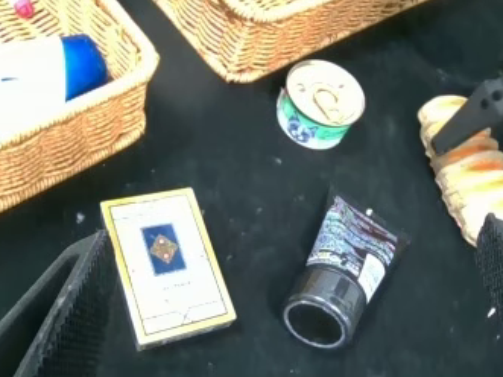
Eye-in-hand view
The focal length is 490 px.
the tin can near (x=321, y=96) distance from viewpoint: 37.5 cm.
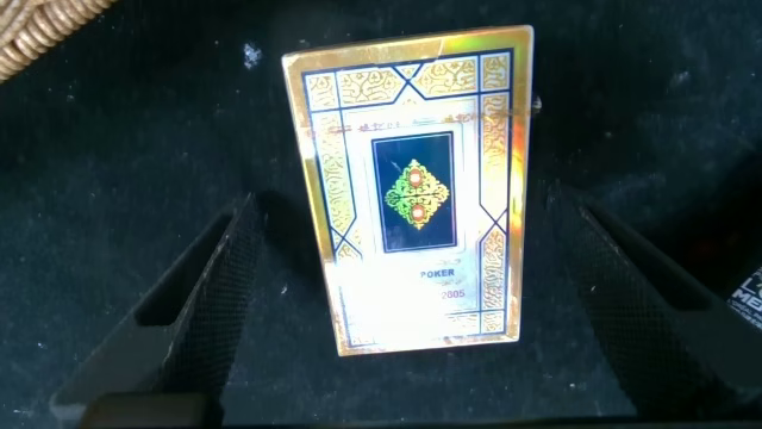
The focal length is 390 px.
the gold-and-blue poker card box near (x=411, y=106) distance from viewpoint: 9.6 cm.
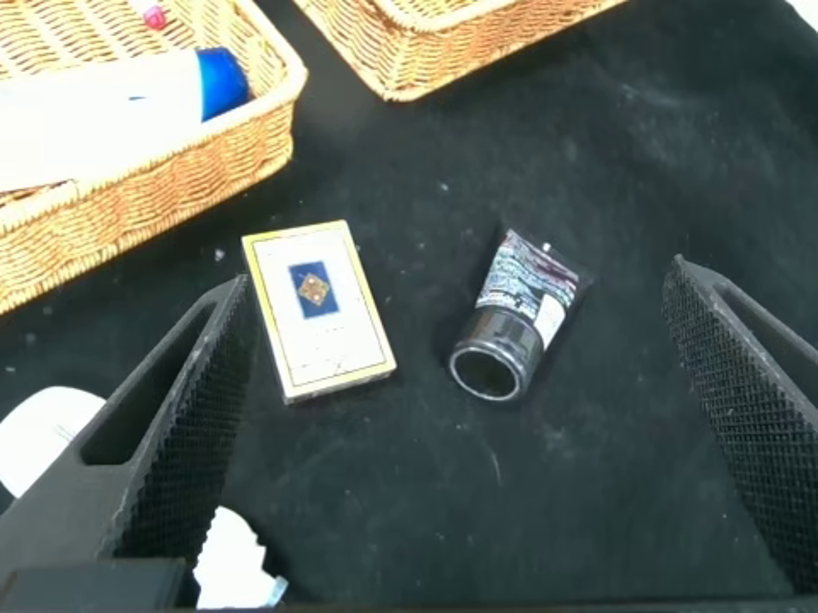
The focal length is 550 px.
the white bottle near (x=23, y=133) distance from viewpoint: 27.2 cm.
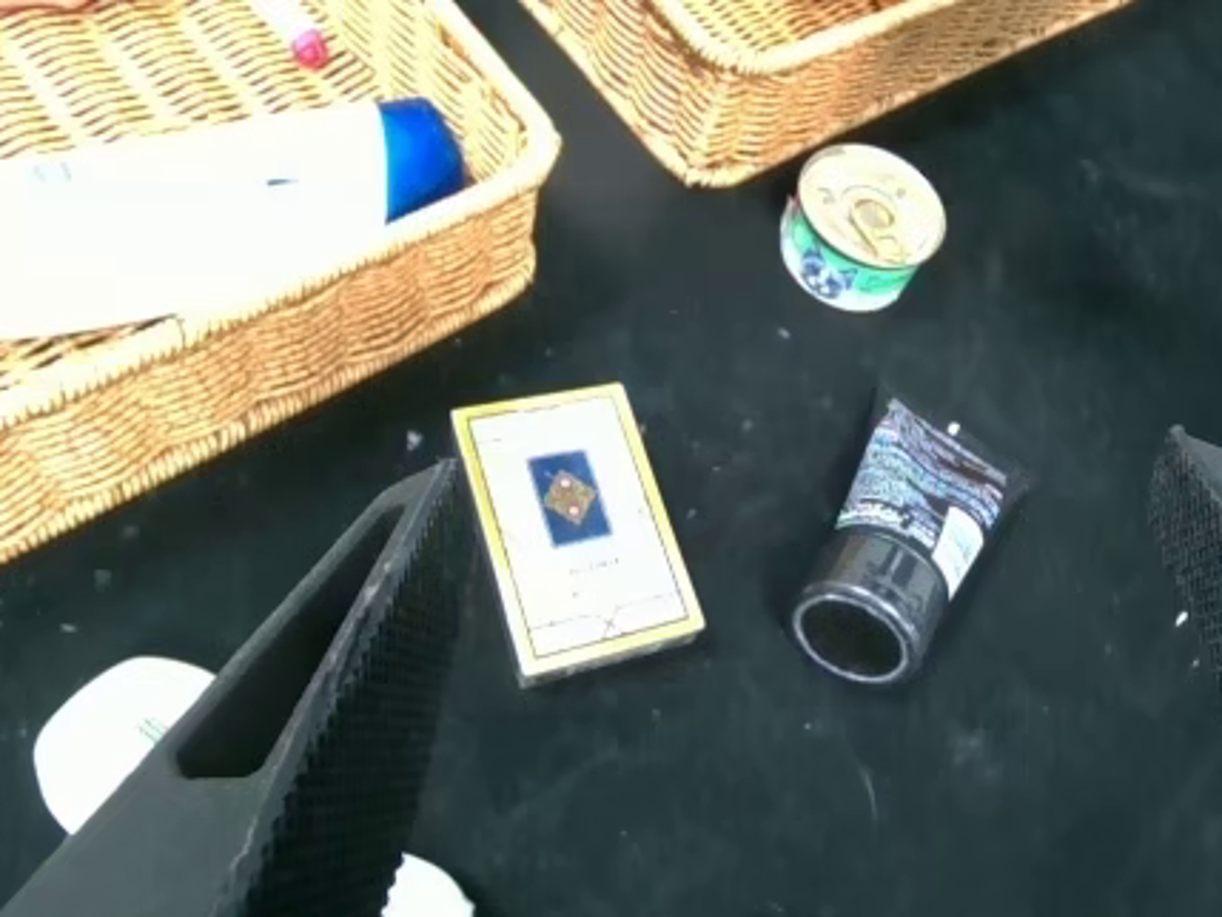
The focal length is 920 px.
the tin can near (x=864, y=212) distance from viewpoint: 37.7 cm.
